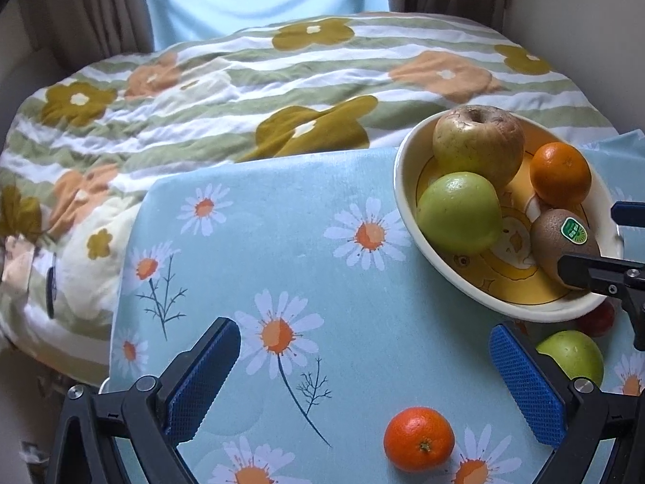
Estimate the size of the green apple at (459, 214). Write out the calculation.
True span ≈ 5.0 cm
Edge pixels: (459, 172), (459, 254)
Apparent span = 254 - 172 = 82 px
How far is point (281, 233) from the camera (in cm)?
21.7
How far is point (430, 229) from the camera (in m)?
0.176
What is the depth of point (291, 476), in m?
0.129
